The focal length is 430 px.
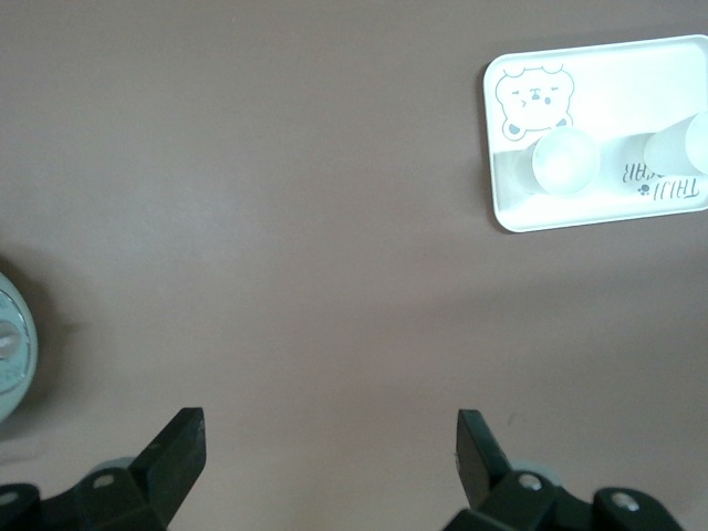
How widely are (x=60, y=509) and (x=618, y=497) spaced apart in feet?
0.434

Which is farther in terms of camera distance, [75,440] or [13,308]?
[75,440]

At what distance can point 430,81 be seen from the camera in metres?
0.535

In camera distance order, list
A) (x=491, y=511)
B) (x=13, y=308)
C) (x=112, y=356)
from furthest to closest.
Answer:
(x=112, y=356) > (x=13, y=308) > (x=491, y=511)

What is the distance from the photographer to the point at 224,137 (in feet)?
1.739

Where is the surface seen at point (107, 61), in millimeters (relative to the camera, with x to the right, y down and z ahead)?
(-303, -253, 515)

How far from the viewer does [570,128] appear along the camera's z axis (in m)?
0.482

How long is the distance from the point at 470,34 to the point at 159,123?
0.401 m

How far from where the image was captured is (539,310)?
57.1 cm

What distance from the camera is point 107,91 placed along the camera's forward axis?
0.518 m

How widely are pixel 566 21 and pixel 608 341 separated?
42.0cm

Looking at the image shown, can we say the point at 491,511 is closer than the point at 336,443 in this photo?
Yes

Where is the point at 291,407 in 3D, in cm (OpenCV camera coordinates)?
(-8.8, 18.2, 56.9)

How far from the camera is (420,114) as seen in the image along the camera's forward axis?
1.768 ft

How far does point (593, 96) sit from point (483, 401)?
0.423 metres

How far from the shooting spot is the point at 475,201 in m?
0.553

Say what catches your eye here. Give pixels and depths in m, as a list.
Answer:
- tray (663,68): 0.546 m

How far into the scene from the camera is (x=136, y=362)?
554 mm
